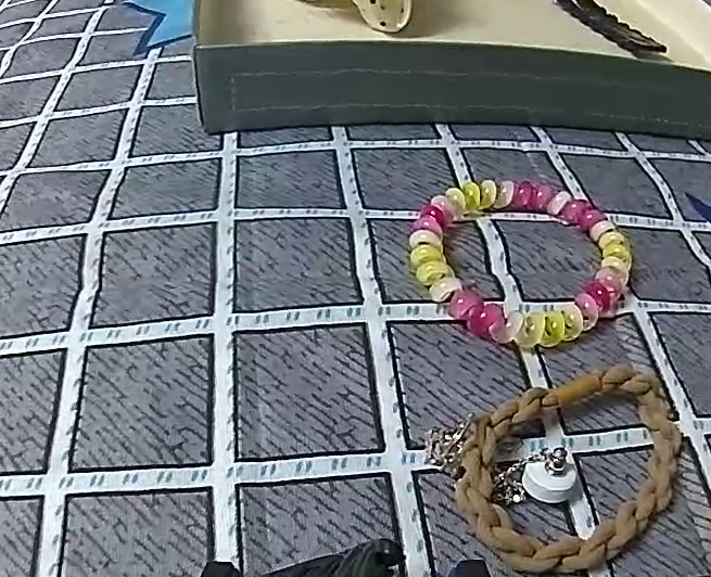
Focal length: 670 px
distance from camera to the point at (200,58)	22 cm
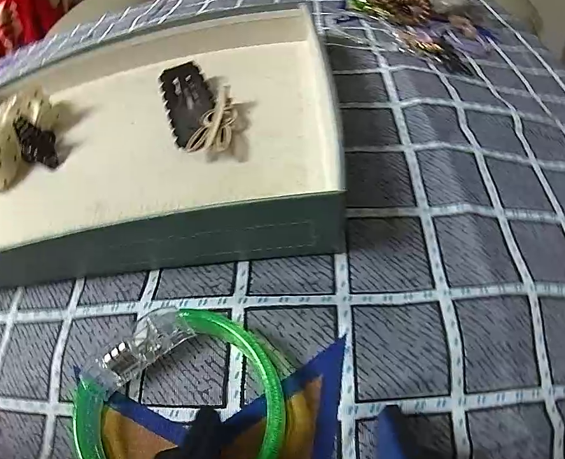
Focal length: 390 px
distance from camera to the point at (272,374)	12 cm
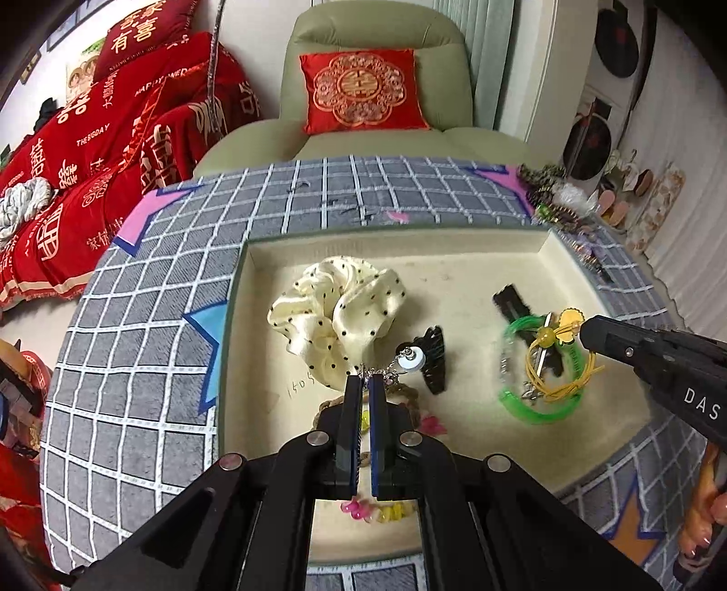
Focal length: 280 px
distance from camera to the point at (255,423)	15 cm
